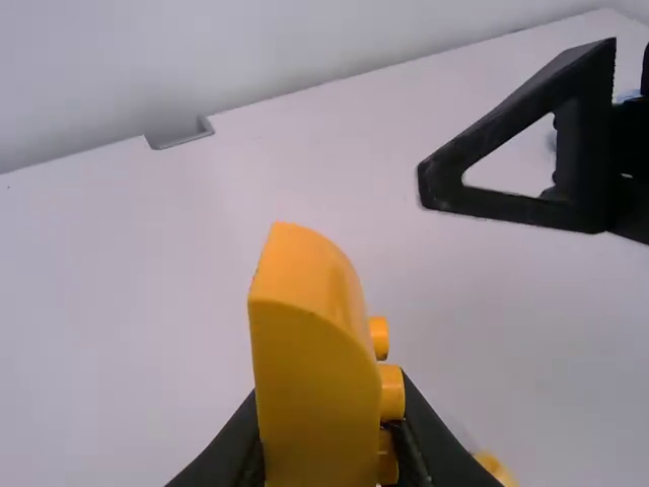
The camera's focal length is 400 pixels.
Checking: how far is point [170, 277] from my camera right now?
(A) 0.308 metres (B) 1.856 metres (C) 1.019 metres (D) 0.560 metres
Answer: (A) 0.308 metres
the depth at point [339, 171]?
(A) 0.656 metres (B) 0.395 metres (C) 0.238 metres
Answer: (B) 0.395 metres
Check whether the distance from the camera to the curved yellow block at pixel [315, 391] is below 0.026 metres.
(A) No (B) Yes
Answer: (A) No
